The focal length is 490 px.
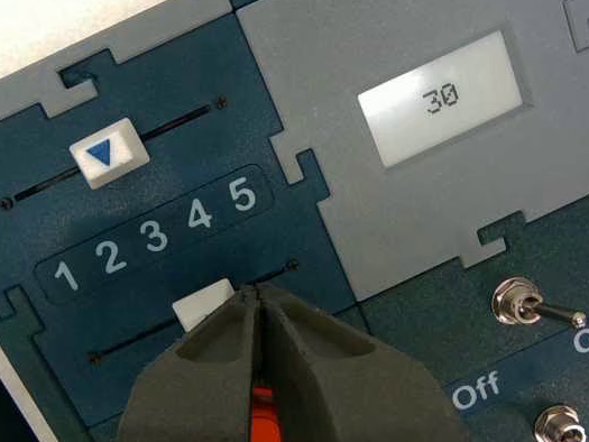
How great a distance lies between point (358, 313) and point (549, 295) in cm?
6.8

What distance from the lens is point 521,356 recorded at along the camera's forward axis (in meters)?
0.182

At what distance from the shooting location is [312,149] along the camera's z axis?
6.01 inches

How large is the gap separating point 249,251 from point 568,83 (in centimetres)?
11.5

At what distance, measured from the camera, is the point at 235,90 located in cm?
14.4

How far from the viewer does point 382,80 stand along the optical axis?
15.4 cm

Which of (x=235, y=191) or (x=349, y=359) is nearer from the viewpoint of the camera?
(x=349, y=359)

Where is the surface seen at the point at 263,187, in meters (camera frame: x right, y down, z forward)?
(-0.010, -0.010, 0.151)

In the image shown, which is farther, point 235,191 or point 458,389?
point 458,389

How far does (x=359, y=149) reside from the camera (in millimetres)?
156

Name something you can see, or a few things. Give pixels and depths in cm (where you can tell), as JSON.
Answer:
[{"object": "bottom slider", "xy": [204, 305]}, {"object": "twin white knob", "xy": [110, 153], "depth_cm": 12.5}, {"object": "grey display", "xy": [443, 97], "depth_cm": 15.9}]

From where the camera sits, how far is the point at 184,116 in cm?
14.2

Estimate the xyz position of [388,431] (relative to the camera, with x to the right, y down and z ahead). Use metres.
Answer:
(0.013, 0.030, 0.072)

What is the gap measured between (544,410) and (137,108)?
17.7 cm

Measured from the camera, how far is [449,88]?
0.522ft

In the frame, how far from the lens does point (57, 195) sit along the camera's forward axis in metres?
0.138

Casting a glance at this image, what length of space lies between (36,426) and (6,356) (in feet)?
0.126
